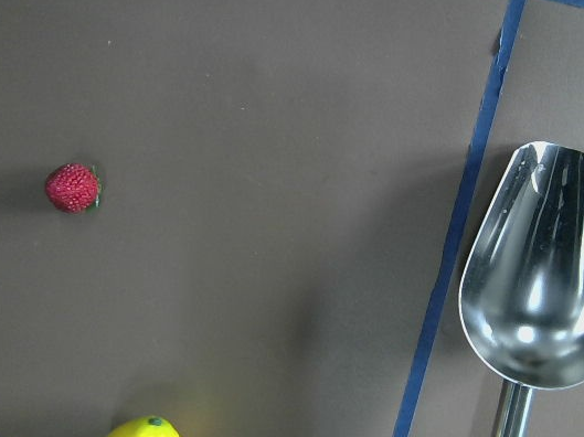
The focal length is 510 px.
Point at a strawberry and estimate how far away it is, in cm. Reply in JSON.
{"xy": [71, 184], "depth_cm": 32.6}
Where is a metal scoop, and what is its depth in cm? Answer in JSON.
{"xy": [542, 298], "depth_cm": 30.2}
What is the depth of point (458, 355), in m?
0.34
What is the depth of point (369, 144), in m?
0.34
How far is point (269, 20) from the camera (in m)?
0.34
